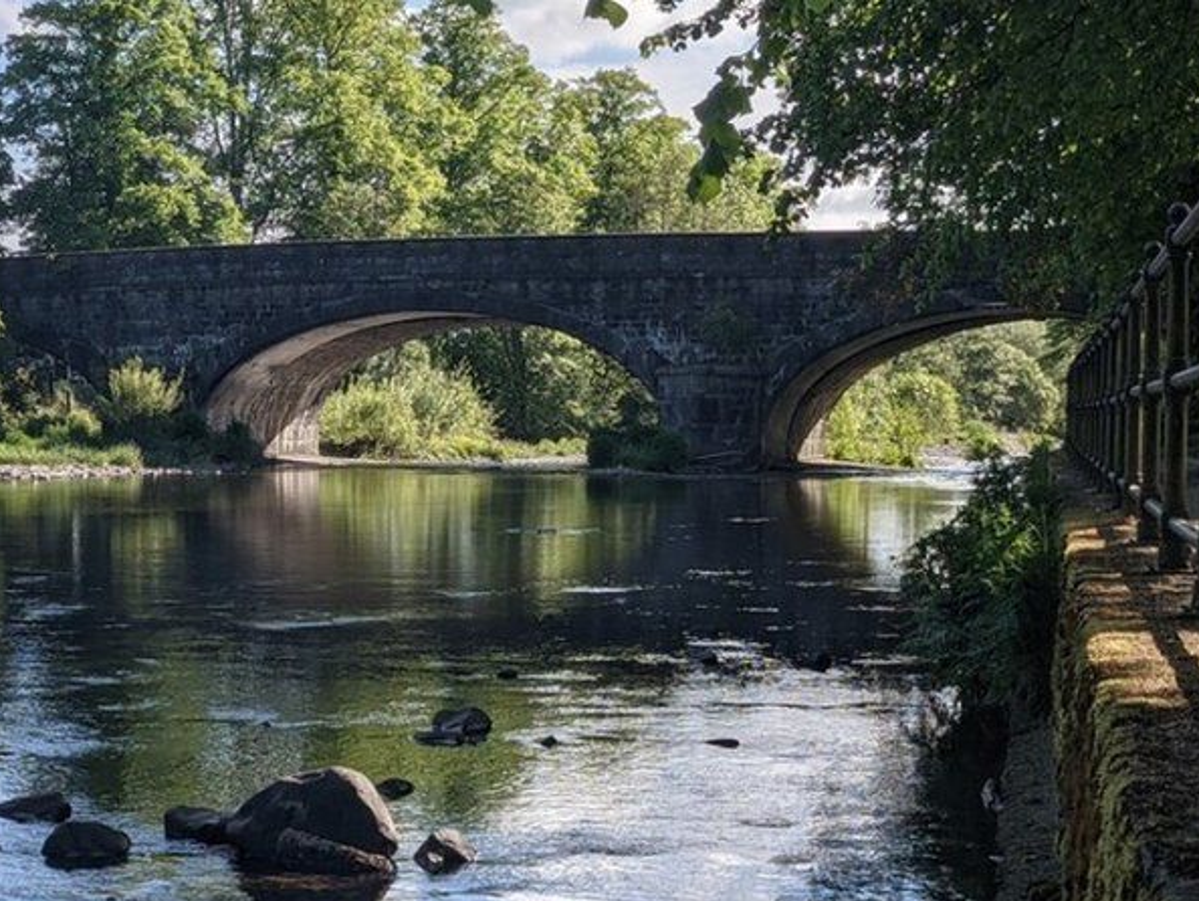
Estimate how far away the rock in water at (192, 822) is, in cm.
814.8
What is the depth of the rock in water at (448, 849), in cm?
768.8
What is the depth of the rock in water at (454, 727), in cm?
1039.8
